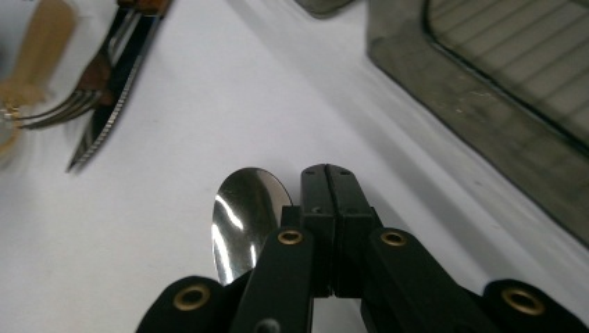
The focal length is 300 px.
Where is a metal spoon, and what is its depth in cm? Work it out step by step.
Pixel: (252, 197)
Edge pixels: (215, 262), (269, 173)
Size in the image = √((269 - 215)² + (262 - 173)²) = 104 px
Real size ≈ 3.2 cm
Depth = focal length · real size / size in the image = 300 · 3.2 / 104 = 9.2 cm
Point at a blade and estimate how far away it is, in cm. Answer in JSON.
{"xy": [104, 115], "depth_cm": 15.3}
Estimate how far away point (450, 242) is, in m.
0.101
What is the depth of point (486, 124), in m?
0.099
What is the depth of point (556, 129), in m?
0.080
